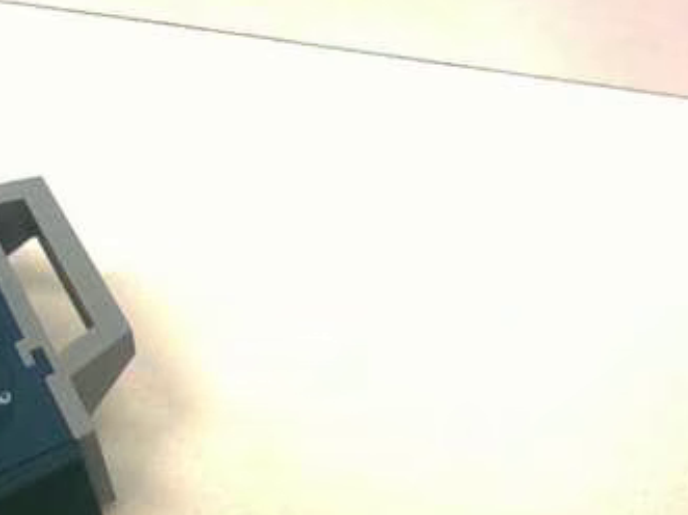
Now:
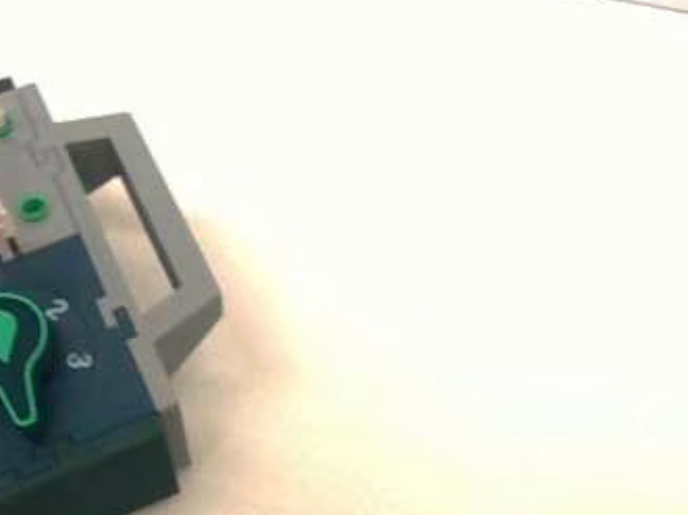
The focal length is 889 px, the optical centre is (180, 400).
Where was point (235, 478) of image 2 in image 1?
[160, 513]
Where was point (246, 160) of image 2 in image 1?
[158, 223]
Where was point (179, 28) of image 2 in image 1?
[92, 109]
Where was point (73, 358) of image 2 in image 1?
out of view
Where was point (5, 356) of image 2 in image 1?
out of view
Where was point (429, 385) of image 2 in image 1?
[338, 414]
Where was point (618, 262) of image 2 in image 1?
[503, 294]
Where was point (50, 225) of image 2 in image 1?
out of view
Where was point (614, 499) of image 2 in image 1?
[516, 507]
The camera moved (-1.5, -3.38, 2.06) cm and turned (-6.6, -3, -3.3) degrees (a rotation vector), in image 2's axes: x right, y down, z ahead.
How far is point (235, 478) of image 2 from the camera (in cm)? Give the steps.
Same point in image 1: (160, 513)
Lens distortion: small
With the camera's turn undone = (160, 513) rotated by (6.6, 3, 3.3) degrees = (203, 410)
Shift in y = 410 - 478 = -68 px
Pixels from centre = 410 - 400 = 10 px
Depth = (focal length * move down - pixels from centre * move ahead) / shift = (889 * (-3.38) - 10 * 2.06) / (-68) = (-3004.82 - 20.6) / (-68) = -3025.42 / (-68) = 44.5 cm
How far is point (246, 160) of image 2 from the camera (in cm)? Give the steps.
Same point in image 1: (158, 223)
Lens distortion: small
With the camera's turn undone = (158, 223) rotated by (6.6, 3, 3.3) degrees = (218, 114)
Shift in y = 114 - 160 = -46 px
Pixels from centre = 114 - 400 = -286 px
Depth = (focal length * move down - pixels from centre * move ahead) / shift = (889 * (-3.38) - (-286) * 2.06) / (-46) = (-3004.82 - (-589.16)) / (-46) = -2415.66 / (-46) = 52.5 cm
